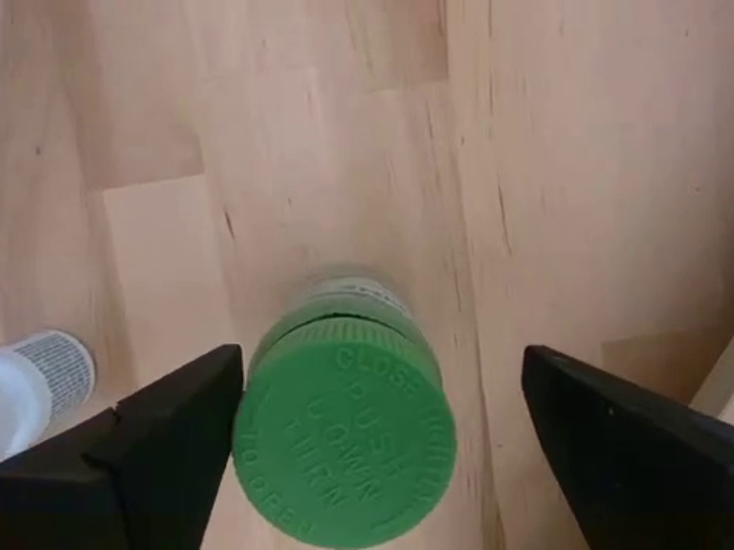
Input: Which is at less depth: the surface at (219, 402) or the surface at (12, 326)?
Output: surface at (219, 402)
Input: Which is nearer to the camera, would you say: the surface at (161, 42) or the surface at (259, 462)?
Output: surface at (259, 462)
Input: Calculate the distance from the surface at (347, 29) to the surface at (568, 465). Use inches. A rough figure will do. Digits only.
Output: 6
Input: please estimate depth for the surface at (347, 29)
Use inches. A rough figure will do. Digits only.
Output: 7
Input: Which is farther from the spot the photo was taken from, the surface at (568, 465) or the surface at (687, 284)?
Output: surface at (687, 284)
Input: In three-dimensional space, how far apart are the surface at (259, 462) and the surface at (687, 284), in inches? A rough figure will do. Digits only.
Output: 7
Input: Kindly provide the distance between the surface at (12, 326) and the surface at (219, 402). Use inches. A rough figure will do. Digits only.
Output: 6
